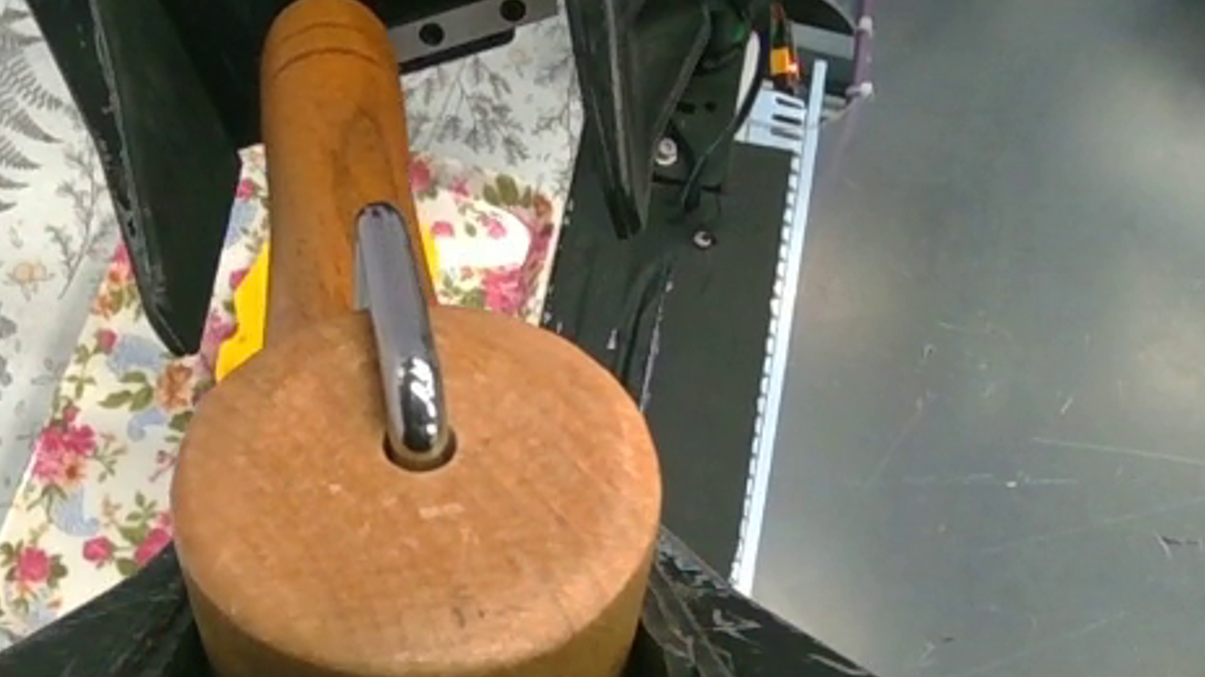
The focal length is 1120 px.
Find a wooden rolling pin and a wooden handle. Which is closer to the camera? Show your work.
Wooden rolling pin: pixel (415, 579), depth ≈ 8.1 cm
Wooden handle: pixel (331, 97), depth ≈ 20.7 cm
Depths: 8.1 < 20.7
Answer: wooden rolling pin
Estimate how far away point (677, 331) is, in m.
0.589
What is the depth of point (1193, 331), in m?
0.606
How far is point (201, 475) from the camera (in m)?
0.089
